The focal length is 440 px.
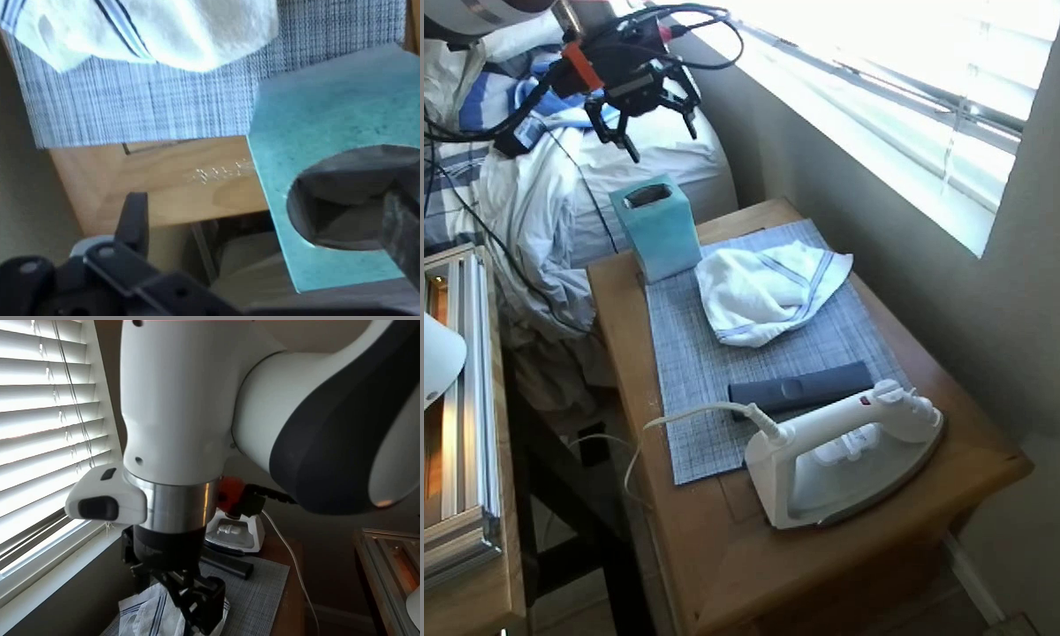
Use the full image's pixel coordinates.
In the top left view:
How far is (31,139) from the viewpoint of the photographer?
0.473m

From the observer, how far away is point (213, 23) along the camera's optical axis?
12.61 inches

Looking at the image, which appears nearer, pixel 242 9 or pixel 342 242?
pixel 342 242

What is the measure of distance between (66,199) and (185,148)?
0.527 ft

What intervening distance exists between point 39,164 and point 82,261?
0.392 m

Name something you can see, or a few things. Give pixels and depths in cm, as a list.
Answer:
- box [355, 118]: 23.6 cm

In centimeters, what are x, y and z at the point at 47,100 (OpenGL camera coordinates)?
(-15.5, 5.5, -40.9)

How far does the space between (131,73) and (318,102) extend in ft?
0.622

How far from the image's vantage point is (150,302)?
0.089m

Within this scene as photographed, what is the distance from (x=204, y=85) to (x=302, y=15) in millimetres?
96

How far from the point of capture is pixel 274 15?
319mm

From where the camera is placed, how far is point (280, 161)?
0.254 meters

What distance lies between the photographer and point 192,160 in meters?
0.407

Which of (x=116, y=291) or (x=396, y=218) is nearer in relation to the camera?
(x=116, y=291)

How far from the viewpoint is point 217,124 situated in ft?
1.280

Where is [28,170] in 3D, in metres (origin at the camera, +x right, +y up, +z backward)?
(-0.200, -0.013, -0.472)

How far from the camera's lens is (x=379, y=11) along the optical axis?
337 mm

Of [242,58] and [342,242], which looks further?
[242,58]
